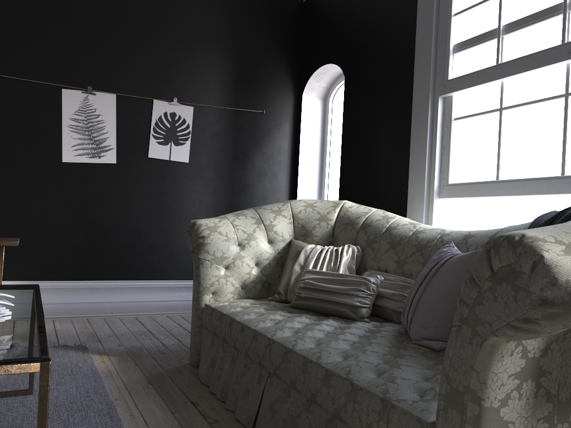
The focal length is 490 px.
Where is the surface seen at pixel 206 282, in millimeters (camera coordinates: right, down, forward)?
(-502, 375, 3147)

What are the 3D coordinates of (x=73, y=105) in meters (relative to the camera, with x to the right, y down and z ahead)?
(-1.93, -1.08, 4.50)

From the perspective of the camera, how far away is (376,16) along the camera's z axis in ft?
14.3

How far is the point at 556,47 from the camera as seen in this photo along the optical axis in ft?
8.95

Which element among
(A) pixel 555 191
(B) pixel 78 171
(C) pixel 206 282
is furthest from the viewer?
(B) pixel 78 171

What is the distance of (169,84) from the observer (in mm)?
4901

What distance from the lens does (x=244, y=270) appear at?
10.7 feet

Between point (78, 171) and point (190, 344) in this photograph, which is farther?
point (78, 171)

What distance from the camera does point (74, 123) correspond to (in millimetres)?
4507

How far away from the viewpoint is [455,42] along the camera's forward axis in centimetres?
341

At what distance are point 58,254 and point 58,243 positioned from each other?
0.10 m

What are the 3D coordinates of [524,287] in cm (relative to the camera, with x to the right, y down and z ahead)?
(52, 14, 107)

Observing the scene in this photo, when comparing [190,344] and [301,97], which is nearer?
[190,344]

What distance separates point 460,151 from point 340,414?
2.30 meters

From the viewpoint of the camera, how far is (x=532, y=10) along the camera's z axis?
2894mm

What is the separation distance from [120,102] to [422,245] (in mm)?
3270

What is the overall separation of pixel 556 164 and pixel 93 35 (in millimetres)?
4002

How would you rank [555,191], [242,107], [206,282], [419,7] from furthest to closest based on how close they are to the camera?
1. [242,107]
2. [419,7]
3. [206,282]
4. [555,191]

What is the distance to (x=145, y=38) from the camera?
4.78 meters

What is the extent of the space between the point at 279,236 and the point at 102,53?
2.66 meters

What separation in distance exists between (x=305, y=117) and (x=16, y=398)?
13.2ft

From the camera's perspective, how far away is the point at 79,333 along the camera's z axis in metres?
3.89
